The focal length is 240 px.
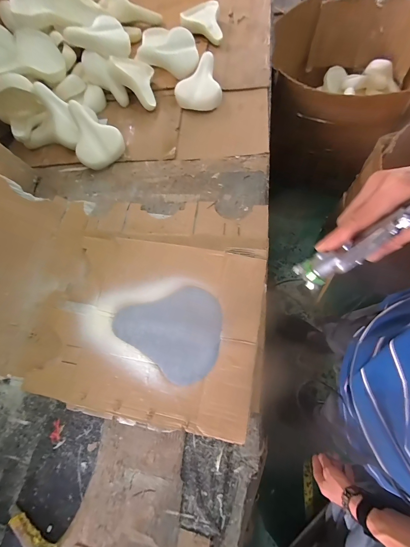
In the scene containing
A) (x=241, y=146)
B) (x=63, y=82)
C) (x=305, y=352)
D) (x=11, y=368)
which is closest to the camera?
(x=11, y=368)

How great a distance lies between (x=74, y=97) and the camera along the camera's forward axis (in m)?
1.132

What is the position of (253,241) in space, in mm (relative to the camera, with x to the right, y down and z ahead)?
(152, -100, 759)

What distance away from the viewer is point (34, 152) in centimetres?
113.7

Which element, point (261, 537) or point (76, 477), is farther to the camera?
point (261, 537)

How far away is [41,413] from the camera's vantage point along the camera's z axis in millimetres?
656

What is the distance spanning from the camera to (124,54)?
1.118 meters

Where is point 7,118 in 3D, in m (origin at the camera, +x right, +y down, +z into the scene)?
(-0.849, -0.667, 1.047)

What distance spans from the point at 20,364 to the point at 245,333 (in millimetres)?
657

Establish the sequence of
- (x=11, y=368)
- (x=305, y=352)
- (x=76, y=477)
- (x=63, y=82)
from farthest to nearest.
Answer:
(x=305, y=352) → (x=63, y=82) → (x=11, y=368) → (x=76, y=477)

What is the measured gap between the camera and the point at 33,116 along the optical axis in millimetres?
1067

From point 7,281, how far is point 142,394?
1.753ft

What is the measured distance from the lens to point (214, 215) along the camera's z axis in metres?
0.799

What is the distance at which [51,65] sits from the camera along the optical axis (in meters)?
1.041

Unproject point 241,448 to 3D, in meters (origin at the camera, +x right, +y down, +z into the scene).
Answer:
(0.090, 0.434, 0.605)

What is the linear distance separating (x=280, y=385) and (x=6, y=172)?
5.290 feet

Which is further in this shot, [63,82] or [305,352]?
[305,352]

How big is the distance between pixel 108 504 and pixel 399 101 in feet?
5.606

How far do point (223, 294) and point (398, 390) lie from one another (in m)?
0.433

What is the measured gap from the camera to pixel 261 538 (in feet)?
3.607

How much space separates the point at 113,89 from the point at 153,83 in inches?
7.29

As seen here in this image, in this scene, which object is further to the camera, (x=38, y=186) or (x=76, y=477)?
(x=38, y=186)

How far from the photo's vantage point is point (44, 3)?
40.27 inches
